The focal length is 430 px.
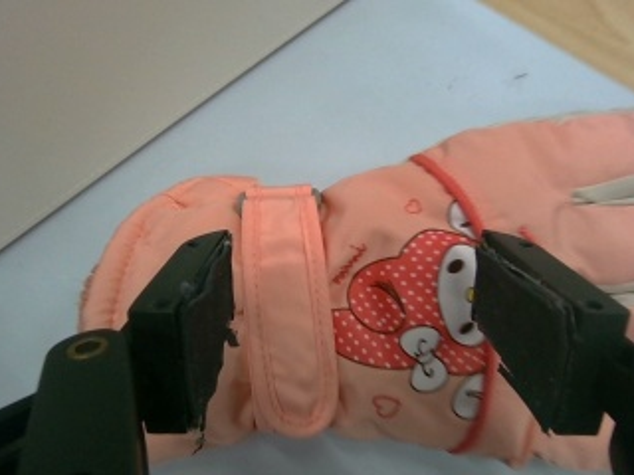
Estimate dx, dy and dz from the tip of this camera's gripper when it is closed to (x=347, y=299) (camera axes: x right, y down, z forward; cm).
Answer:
(-0.1, 1.0, 0.3)

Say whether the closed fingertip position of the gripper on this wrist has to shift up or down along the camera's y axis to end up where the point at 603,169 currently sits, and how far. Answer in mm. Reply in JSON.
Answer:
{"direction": "up", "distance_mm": 27}

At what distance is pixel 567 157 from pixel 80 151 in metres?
0.183

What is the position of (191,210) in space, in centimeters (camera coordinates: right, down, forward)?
(-3.9, -0.8, 13.4)

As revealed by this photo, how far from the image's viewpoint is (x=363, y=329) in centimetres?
11.3

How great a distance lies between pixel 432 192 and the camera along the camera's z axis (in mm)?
120

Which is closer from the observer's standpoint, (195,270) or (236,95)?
(195,270)

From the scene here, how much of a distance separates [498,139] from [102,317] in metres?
0.118

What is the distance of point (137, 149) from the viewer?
20.0 cm

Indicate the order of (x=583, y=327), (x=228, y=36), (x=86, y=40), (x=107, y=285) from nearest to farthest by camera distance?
(x=583, y=327) < (x=107, y=285) < (x=86, y=40) < (x=228, y=36)

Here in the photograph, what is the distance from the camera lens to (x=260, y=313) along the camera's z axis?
0.374 ft

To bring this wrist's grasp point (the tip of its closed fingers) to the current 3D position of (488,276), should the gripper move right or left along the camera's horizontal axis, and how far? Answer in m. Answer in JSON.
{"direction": "right", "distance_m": 0.026}

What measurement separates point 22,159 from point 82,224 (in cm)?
3.4

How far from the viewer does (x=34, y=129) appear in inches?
6.43

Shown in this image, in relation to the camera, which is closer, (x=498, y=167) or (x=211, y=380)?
(x=211, y=380)

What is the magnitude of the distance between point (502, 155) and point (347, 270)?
0.056 meters

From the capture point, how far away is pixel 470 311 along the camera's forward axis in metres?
0.114

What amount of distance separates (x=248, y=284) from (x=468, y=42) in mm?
181

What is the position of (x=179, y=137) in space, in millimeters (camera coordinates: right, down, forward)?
(-65, -47, 203)

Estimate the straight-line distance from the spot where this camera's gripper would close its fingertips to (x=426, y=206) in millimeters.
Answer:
26

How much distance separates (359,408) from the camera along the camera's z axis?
115 millimetres

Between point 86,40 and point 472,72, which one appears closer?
point 86,40

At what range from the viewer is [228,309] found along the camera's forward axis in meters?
0.097

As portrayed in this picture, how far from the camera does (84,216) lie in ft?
0.616

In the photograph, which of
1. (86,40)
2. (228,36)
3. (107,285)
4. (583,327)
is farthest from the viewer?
(228,36)

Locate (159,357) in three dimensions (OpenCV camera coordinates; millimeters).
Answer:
(-25, 19, 67)

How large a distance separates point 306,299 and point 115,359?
0.189 ft
